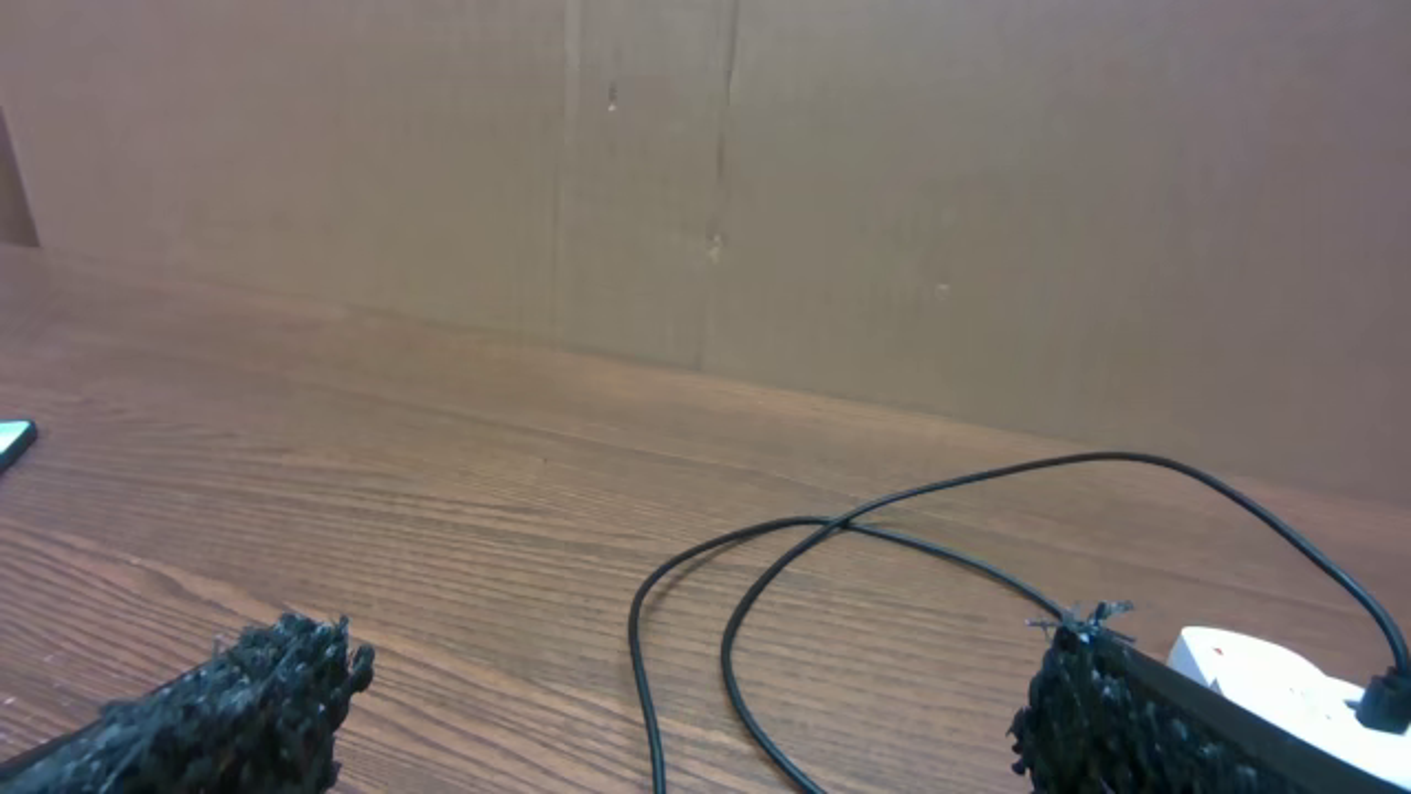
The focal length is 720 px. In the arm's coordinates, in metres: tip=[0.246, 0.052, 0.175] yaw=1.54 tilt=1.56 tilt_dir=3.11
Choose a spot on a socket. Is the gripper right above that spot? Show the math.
Socket: at (1293, 678)
Where the gripper would land: below the picture
Offset right in the picture ≈ 0.288 m
Offset up in the picture ≈ 0.173 m
Picture right, in the arm's axes = (cos(yaw), sin(yaw)) = (cos(1.54), sin(1.54)) = (0.031, 1.000)
Picture up, in the arm's axes = (-sin(yaw), cos(yaw)) = (-1.000, 0.031)
Move = offset right × picture right + offset up × picture up = 0.288 × (0.031, 1.000) + 0.173 × (-1.000, 0.031) = (-0.164, 0.293) m
New position = tip + move = (0.246, 0.052) + (-0.164, 0.293) = (0.082, 0.345) m
Distance to move = √((-0.164)² + 0.293²) = 0.336 m
Lined up (within 0.02 m)? 0.336 ≥ 0.02, so no
